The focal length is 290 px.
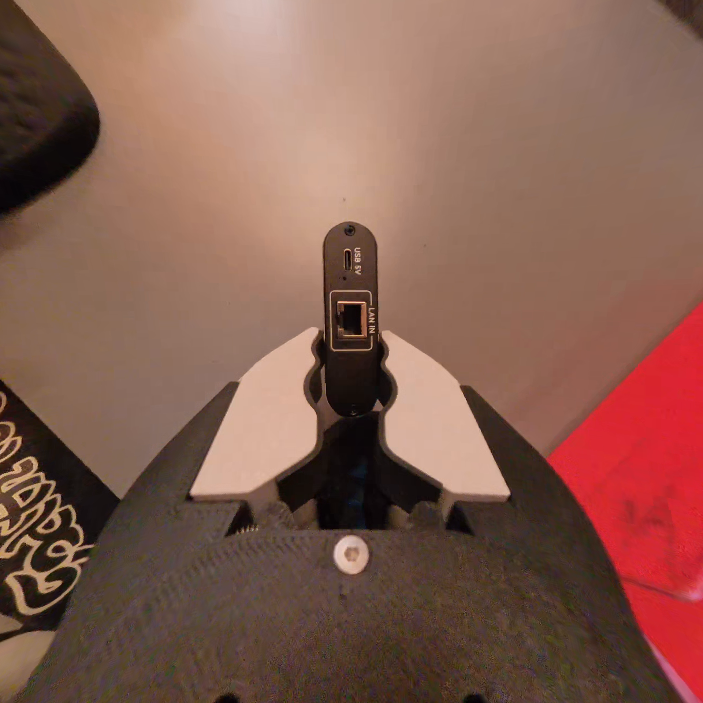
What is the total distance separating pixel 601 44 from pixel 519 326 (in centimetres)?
25.6

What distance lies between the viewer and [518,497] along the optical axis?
0.206ft

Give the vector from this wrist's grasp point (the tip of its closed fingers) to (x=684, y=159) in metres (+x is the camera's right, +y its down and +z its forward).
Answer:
(0.268, -0.146, 0.092)

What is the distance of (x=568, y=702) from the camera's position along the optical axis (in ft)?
0.120

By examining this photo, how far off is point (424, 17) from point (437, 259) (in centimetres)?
19.8

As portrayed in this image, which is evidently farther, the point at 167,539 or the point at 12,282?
the point at 12,282

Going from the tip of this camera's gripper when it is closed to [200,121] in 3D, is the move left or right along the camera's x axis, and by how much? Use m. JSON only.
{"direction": "left", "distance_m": 0.103}

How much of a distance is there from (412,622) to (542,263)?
0.776ft

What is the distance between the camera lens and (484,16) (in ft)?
0.775

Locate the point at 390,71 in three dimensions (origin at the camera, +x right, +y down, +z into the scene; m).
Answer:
(0.029, -0.210, 0.221)

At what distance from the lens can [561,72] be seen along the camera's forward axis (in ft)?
0.776

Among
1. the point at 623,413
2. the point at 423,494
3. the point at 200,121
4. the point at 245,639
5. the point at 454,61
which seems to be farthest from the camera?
the point at 454,61

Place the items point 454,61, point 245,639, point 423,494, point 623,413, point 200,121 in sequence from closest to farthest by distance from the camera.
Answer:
1. point 245,639
2. point 423,494
3. point 623,413
4. point 200,121
5. point 454,61

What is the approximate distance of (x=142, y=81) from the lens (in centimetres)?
20.1

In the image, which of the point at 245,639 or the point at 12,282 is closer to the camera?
the point at 245,639

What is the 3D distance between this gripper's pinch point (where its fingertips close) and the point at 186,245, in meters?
0.130

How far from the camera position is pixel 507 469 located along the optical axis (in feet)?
0.225

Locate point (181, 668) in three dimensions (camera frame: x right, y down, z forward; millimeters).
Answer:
(-22, 41, 38)

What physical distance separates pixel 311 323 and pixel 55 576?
20.4cm

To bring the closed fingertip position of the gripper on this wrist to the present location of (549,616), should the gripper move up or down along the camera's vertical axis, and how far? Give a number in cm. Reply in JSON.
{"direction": "down", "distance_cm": 4.7}

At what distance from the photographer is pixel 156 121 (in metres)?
0.198

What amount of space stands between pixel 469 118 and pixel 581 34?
13.4 cm

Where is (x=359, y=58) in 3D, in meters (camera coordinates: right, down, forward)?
(0.006, -0.219, 0.220)

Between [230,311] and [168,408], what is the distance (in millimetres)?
69

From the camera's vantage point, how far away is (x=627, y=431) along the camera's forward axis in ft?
0.526

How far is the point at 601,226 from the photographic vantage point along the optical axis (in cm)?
22.1

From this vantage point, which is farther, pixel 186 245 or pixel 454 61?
pixel 454 61
